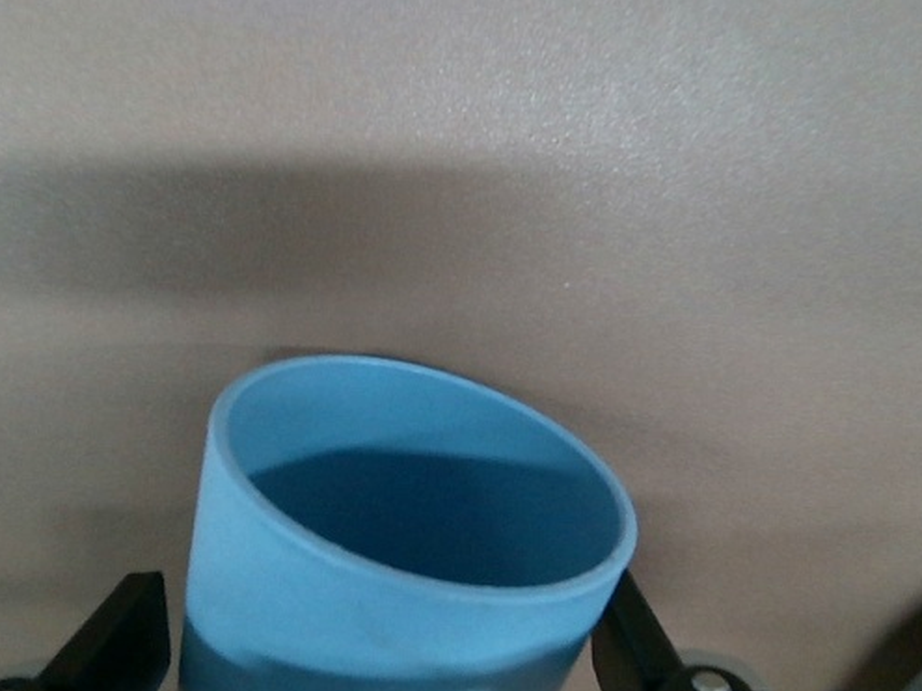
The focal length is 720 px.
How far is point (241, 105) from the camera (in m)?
0.15
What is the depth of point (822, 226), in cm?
15.3
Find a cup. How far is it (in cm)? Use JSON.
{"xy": [414, 548], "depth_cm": 16.8}
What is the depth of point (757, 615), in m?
0.17
